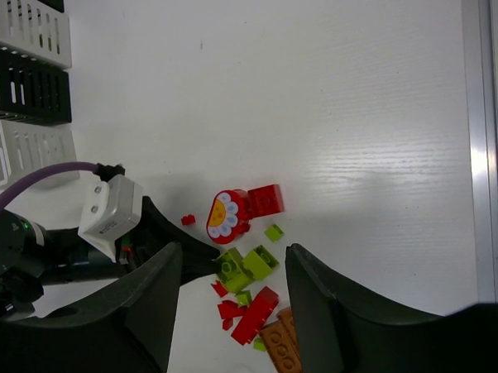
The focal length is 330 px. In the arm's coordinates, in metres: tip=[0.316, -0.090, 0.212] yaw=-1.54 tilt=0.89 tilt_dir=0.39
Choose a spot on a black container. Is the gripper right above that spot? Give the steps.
Black container: at (15, 87)
Where the gripper would land: (316, 213)
Gap right in the image: about -0.361 m
Gap up in the image: about 0.158 m
Image right, in the arm's axes = (cos(yaw), sin(yaw)) = (cos(-1.54), sin(-1.54)) = (0.031, -1.000)
Image up, in the arm's axes = (-sin(yaw), cos(yaw)) = (1.000, 0.031)
Move = gap right * image right + gap up * image up = -0.361 * (0.031, -1.000) + 0.158 * (1.000, 0.031) = (0.147, 0.366) m
Goal = tip + move = (0.316, -0.090) + (0.147, 0.366) = (0.463, 0.276) m
Distance to move = sqrt(0.147^2 + 0.366^2) = 0.394 m
Lined up (within 0.02 m)? 0.394 >= 0.02, so no
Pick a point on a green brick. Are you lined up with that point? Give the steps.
Green brick: at (243, 297)
Where the gripper would land: (316, 213)
Gap right in the image: about -0.085 m
Gap up in the image: about -0.101 m
Image right, in the arm's axes = (cos(yaw), sin(yaw)) = (cos(-1.54), sin(-1.54)) = (0.031, -1.000)
Image up, in the arm's axes = (-sin(yaw), cos(yaw)) = (1.000, 0.031)
Move = gap right * image right + gap up * image up = -0.085 * (0.031, -1.000) + (-0.101) * (1.000, 0.031) = (-0.104, 0.082) m
Goal = tip + move = (0.316, -0.090) + (-0.104, 0.082) = (0.212, -0.008) m
Distance to move = sqrt((-0.104)^2 + 0.082^2) = 0.132 m
Lined up (within 0.02 m)? 0.132 >= 0.02, so no
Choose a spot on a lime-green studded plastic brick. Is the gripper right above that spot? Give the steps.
Lime-green studded plastic brick: at (260, 260)
Where the gripper would land: (316, 213)
Gap right in the image: about -0.056 m
Gap up in the image: about -0.050 m
Image right, in the arm's axes = (cos(yaw), sin(yaw)) = (cos(-1.54), sin(-1.54)) = (0.031, -1.000)
Image up, in the arm's axes = (-sin(yaw), cos(yaw)) = (1.000, 0.031)
Move = gap right * image right + gap up * image up = -0.056 * (0.031, -1.000) + (-0.050) * (1.000, 0.031) = (-0.052, 0.054) m
Goal = tip + move = (0.316, -0.090) + (-0.052, 0.054) = (0.264, -0.036) m
Distance to move = sqrt((-0.052)^2 + 0.054^2) = 0.075 m
Lined up (within 0.02 m)? 0.075 >= 0.02, so no
